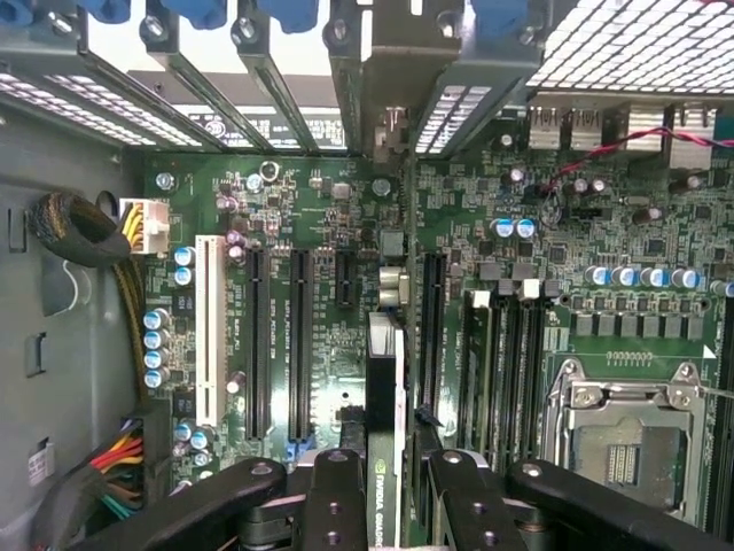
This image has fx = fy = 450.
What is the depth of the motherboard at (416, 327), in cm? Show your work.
Actual size ≈ 27.2 cm
Endpoints: (146, 318), (722, 339)
Apparent size = √((722 - 146)² + (339 - 318)²) = 576 px
Distance = focal length × actual size / apparent size = 450 × 27.2 / 576 = 21.2 cm
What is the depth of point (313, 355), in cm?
21.5
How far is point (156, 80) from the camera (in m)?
0.12
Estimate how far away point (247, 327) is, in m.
0.21
